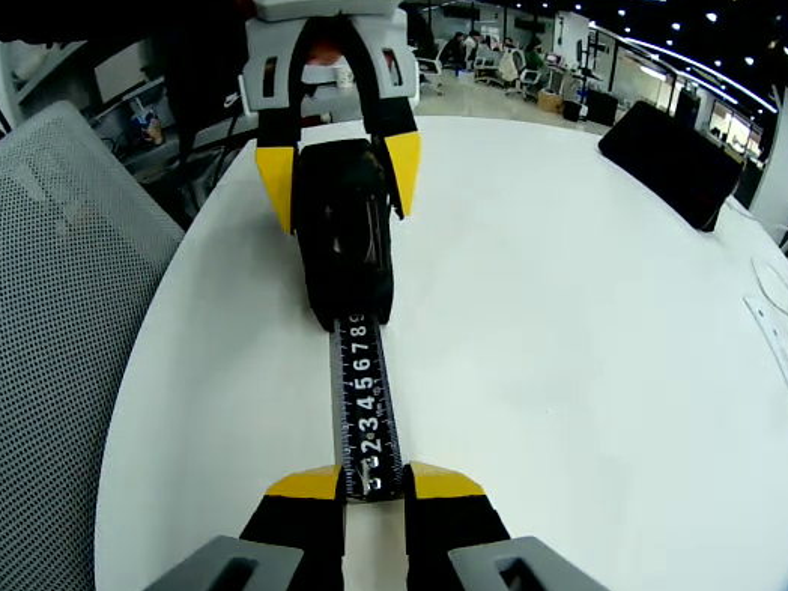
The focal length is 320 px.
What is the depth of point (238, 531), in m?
0.107
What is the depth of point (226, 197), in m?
0.302
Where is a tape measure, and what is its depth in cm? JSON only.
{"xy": [369, 429], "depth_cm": 12.9}
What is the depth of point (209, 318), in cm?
18.9
